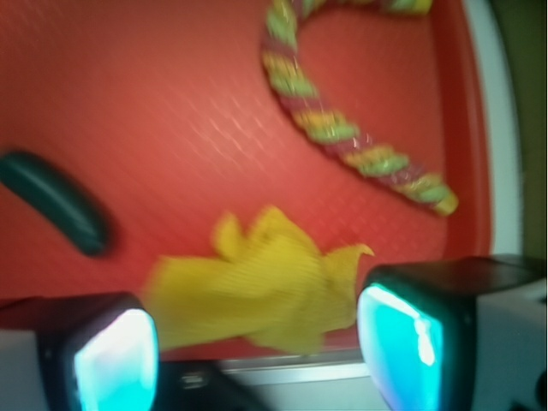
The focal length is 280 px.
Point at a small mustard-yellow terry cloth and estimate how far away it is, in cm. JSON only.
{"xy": [256, 291], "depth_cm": 16.6}
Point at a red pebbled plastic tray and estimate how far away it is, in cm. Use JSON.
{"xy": [154, 103], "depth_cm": 16.8}
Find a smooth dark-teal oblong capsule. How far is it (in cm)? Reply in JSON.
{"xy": [56, 205], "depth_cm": 14.9}
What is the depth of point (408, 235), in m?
0.184
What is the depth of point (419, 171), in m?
0.179
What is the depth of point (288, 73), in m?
0.170
